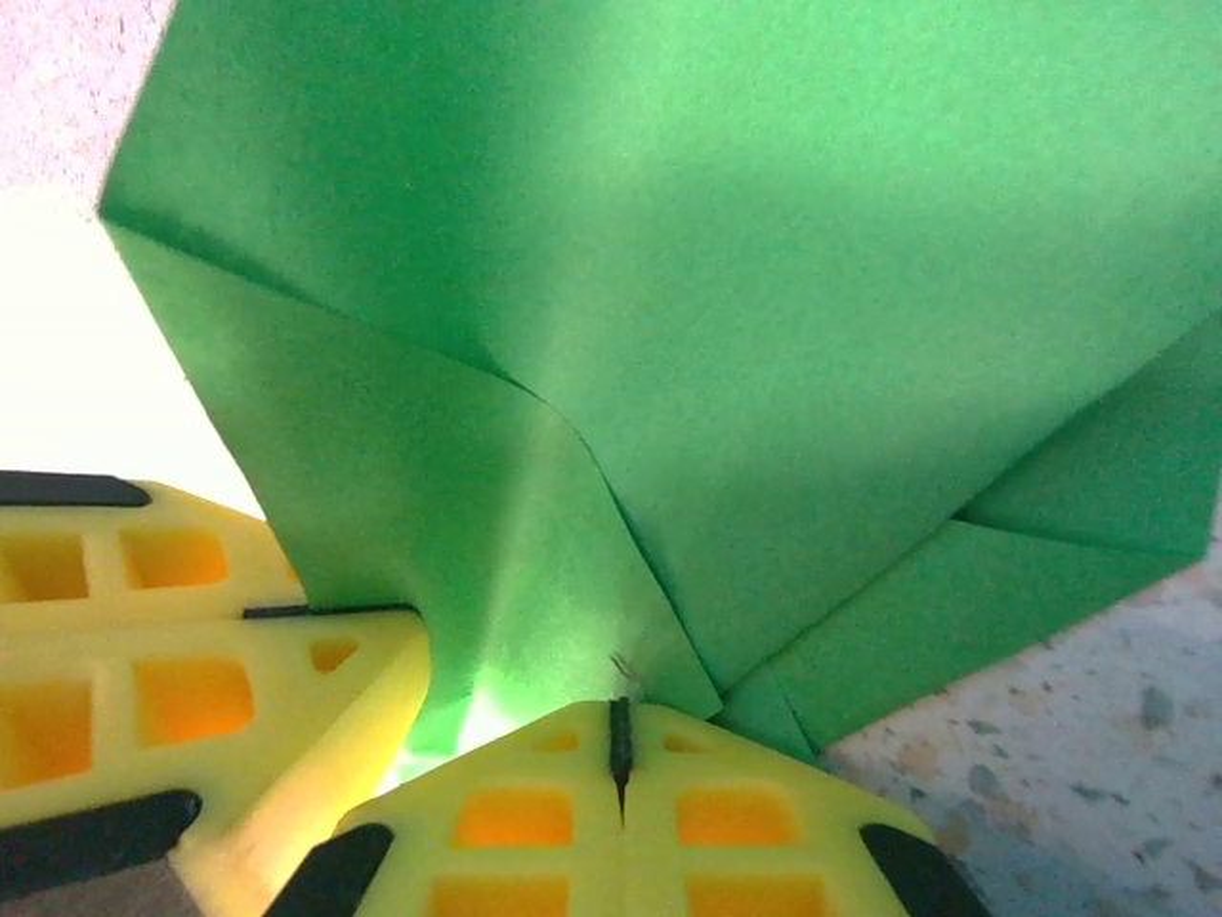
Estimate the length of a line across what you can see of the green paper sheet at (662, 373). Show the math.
Actual size ≈ 8.3 cm
Endpoints: (189, 373), (1135, 373)
Size in the image = 1135 − 189 = 946 px
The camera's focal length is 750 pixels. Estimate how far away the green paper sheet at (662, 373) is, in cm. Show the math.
Depth = focal length × actual size / size in the image = 750 × 8.3 / 946 = 6.6 cm
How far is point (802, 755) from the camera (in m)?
0.077
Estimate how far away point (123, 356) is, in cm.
25.1
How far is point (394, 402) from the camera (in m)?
0.081
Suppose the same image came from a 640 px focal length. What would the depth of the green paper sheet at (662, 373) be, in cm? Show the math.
Depth = focal length × actual size / size in the image = 640 × 8.3 / 946 = 5.6 cm
